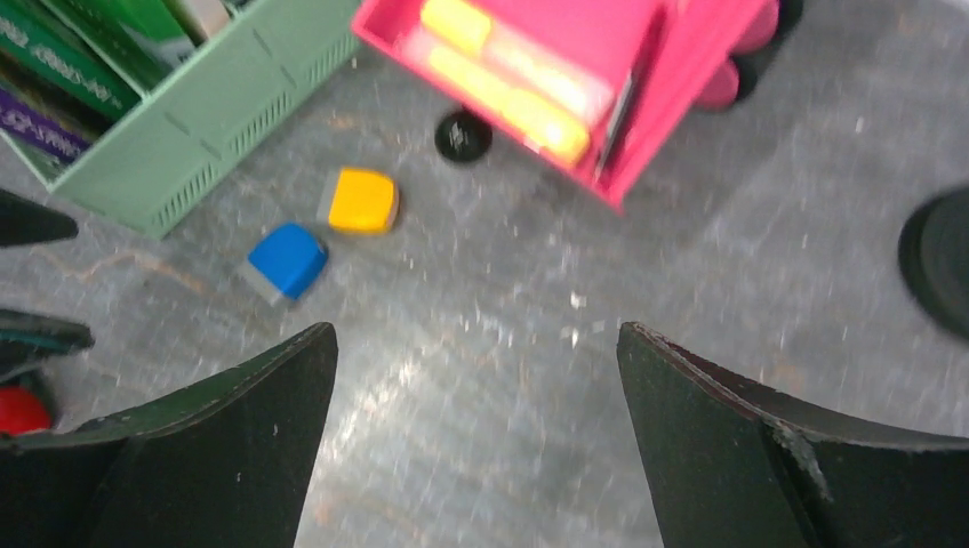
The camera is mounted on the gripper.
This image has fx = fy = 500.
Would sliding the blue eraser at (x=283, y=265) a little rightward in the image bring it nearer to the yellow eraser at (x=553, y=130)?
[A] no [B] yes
[B]
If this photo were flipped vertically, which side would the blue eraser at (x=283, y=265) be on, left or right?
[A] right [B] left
[B]
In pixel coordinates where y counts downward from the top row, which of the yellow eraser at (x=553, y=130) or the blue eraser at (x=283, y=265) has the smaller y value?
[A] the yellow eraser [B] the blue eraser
[A]
